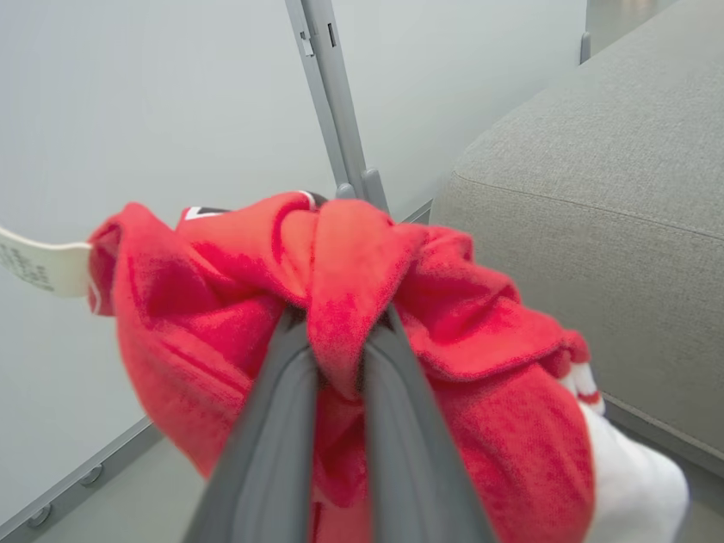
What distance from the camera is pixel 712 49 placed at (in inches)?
20.91

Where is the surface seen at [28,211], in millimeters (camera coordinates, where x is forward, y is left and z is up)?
(415, 355, 63)

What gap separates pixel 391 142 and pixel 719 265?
0.539m

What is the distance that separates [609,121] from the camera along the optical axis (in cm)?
46.0

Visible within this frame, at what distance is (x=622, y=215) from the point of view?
384mm

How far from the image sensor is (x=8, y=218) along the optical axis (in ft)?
1.320

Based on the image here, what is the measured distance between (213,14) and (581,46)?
1060 mm

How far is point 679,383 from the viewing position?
391 mm

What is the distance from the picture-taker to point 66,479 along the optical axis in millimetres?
544

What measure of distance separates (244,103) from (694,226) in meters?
0.508

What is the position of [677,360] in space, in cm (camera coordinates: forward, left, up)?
(38.2, -27.0, -7.7)

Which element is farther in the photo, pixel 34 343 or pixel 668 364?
pixel 34 343

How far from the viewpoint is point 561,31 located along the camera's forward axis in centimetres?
105.2

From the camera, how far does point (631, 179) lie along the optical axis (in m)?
0.394

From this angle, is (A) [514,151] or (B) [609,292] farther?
(A) [514,151]

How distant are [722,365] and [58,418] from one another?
2.295 feet

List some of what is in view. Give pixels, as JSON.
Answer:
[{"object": "small white tag", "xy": [21, 250]}]

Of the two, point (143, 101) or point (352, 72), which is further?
point (352, 72)
